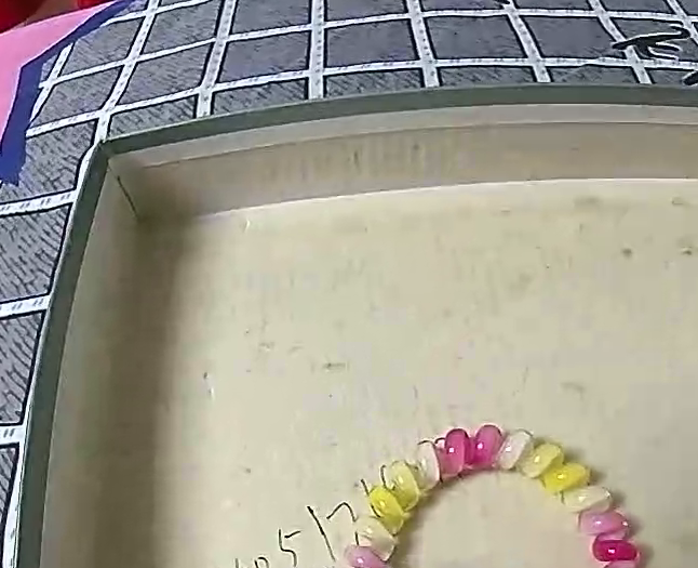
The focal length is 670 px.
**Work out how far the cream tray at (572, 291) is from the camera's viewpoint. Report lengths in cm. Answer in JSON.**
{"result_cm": 16.5}

